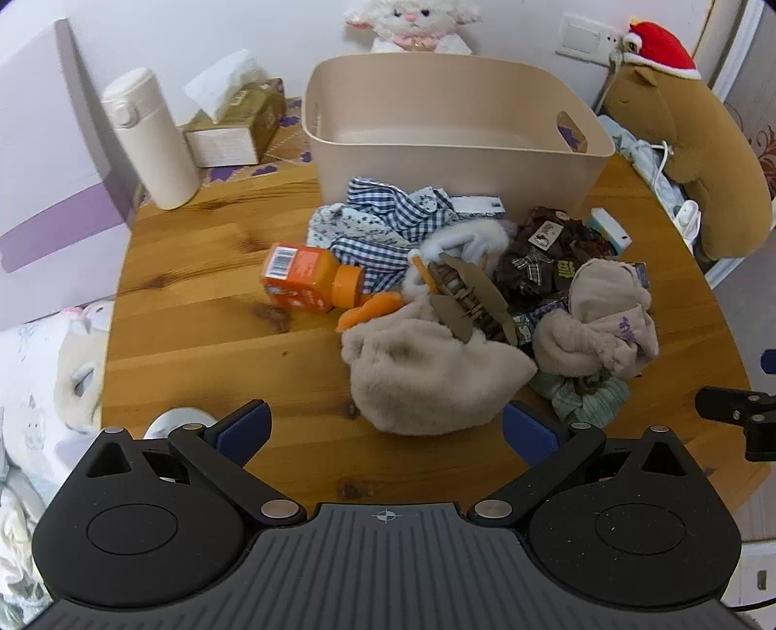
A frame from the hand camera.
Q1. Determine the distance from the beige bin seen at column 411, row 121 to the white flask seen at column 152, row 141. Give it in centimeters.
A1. Approx. 31.3 centimeters

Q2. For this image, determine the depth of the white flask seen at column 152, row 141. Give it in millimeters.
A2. Approx. 283 millimeters

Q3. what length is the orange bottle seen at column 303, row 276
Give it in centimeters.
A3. Approx. 7.9 centimeters

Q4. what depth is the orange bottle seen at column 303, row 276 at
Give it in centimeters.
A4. Approx. 26.8 centimeters

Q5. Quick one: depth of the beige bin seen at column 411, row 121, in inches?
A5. Approx. 16.5 inches

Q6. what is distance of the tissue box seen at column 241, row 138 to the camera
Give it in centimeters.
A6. Approx. 36.6 centimeters

